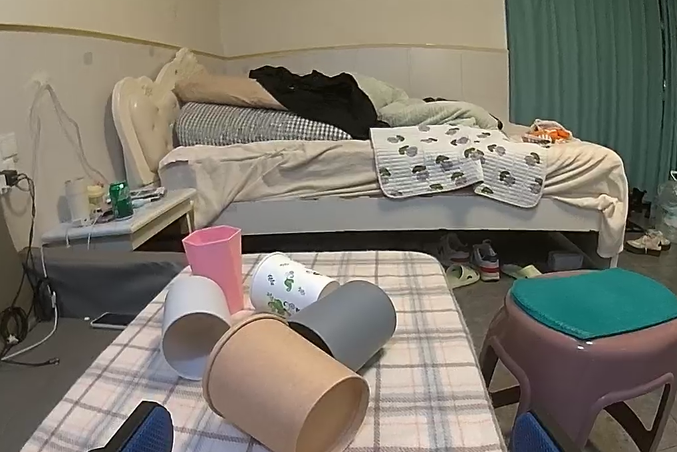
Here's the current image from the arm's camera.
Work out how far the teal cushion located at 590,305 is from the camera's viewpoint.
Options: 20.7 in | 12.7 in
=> 20.7 in
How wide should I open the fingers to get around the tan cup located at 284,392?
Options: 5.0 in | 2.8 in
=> 2.8 in
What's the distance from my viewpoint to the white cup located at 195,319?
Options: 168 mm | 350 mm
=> 350 mm
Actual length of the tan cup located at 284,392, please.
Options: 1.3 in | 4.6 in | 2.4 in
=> 4.6 in
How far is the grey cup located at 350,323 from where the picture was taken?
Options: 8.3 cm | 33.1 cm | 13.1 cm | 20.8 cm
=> 33.1 cm
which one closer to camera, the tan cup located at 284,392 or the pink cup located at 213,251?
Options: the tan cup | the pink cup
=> the tan cup
